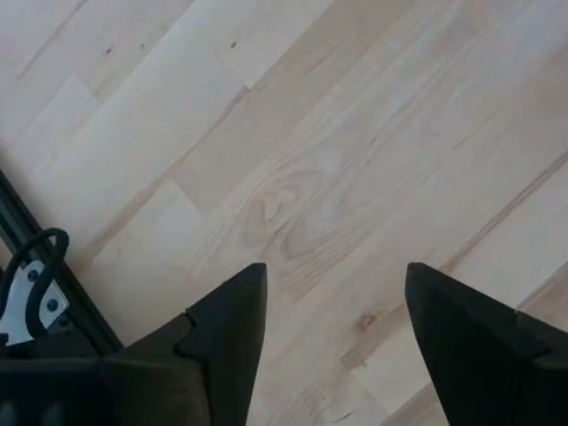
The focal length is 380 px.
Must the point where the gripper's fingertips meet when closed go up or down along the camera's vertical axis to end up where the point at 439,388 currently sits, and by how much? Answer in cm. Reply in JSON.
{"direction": "down", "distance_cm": 2.0}

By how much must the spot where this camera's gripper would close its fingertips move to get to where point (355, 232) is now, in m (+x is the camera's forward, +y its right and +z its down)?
(0.153, 0.033, -0.007)

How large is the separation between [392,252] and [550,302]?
99mm

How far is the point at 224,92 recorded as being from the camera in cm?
30.1

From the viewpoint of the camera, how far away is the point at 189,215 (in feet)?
0.981

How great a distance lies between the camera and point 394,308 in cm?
24.9

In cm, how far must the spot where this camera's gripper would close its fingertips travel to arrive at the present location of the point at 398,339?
16.2

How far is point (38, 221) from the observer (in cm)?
33.9

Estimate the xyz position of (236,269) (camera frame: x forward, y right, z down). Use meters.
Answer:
(0.284, -0.035, 0.041)

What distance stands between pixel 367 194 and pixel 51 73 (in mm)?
303

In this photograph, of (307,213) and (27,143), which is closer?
(307,213)

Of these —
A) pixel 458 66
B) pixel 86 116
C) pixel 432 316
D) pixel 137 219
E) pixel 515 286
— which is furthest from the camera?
pixel 86 116

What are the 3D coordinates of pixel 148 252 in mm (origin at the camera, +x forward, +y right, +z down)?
(306, -106, 31)

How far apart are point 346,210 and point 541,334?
0.671 ft

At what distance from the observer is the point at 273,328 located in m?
0.271

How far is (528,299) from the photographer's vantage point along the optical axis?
0.227 m

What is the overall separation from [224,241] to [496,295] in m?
0.189

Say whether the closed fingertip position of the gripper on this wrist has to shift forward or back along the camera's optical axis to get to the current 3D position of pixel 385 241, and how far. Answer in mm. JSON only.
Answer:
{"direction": "forward", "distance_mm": 146}

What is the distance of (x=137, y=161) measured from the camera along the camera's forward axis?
317mm

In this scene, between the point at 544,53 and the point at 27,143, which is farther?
the point at 27,143

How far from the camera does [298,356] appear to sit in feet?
0.866

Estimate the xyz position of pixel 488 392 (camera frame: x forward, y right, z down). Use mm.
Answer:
(65, 36, 32)

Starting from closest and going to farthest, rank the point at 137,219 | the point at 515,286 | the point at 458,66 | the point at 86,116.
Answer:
the point at 515,286
the point at 458,66
the point at 137,219
the point at 86,116

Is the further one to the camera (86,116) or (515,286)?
(86,116)

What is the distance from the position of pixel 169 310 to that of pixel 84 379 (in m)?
0.275

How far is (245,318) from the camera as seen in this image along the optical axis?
0.265ft

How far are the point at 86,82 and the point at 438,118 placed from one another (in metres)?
0.293
